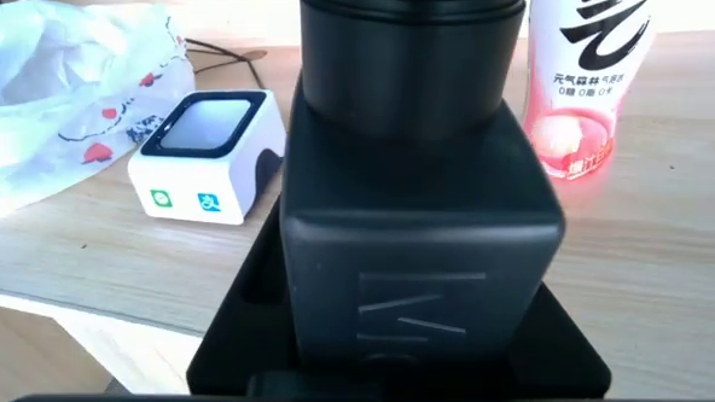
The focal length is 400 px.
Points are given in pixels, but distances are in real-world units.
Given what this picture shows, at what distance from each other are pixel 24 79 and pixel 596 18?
58.4 centimetres

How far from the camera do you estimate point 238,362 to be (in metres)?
0.067

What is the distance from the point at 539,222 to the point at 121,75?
418mm

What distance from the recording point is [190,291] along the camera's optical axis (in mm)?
274

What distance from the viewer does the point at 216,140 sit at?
0.302 m

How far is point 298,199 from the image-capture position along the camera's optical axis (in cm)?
5.2

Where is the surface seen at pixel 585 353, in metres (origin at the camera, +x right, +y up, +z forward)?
(0.041, -0.027, 0.072)

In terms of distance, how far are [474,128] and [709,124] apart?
1.246ft

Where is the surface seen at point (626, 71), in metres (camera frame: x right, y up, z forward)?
(0.124, 0.060, 0.183)

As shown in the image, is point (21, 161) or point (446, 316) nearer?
point (446, 316)

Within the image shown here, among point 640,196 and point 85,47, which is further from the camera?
point 85,47

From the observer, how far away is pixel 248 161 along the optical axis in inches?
11.94

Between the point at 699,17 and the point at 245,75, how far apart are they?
0.546 metres

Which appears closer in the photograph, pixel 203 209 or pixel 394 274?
pixel 394 274

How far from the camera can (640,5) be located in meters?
0.161

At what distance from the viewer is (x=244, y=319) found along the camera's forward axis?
0.073 meters

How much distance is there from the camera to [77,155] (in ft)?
1.294
